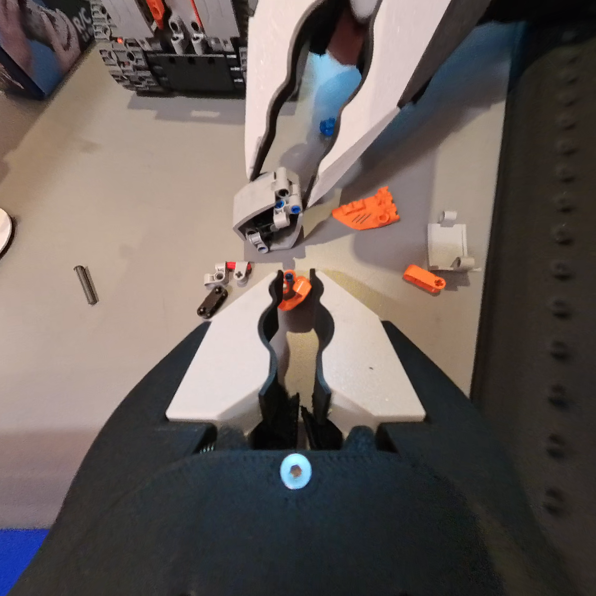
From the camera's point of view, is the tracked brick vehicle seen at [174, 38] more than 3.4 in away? Yes
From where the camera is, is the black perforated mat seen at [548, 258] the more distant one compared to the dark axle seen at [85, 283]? No
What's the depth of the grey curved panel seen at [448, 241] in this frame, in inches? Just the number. 6.4
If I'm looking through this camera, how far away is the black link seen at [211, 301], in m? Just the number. 0.158
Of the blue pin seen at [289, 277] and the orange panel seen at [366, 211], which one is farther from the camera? orange panel
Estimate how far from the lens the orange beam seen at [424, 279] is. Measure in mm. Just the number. 152
